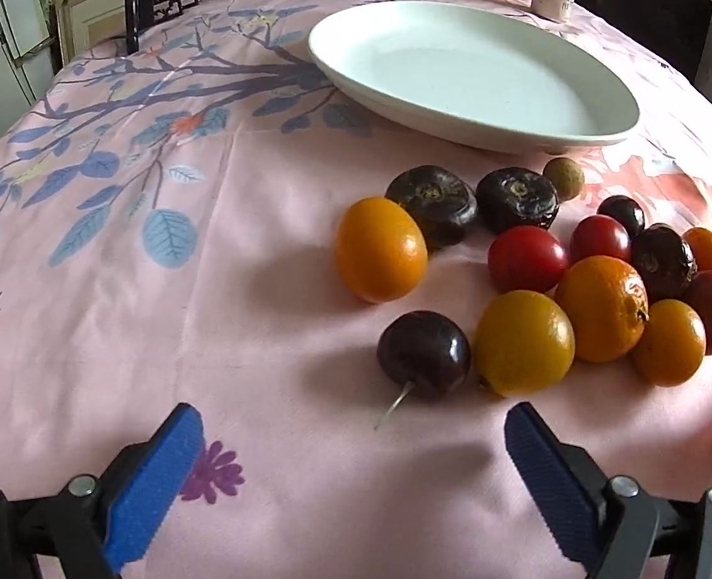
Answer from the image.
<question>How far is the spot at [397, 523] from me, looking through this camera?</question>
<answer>Depth: 10.2 cm.</answer>
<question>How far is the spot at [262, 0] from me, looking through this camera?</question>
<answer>Depth: 42.5 cm.</answer>
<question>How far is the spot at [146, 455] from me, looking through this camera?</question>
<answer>Depth: 7.7 cm.</answer>
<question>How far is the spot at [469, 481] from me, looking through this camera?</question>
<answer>Depth: 11.0 cm.</answer>
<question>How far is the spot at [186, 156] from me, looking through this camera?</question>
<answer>Depth: 20.9 cm.</answer>
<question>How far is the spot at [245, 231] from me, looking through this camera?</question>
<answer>Depth: 17.4 cm.</answer>
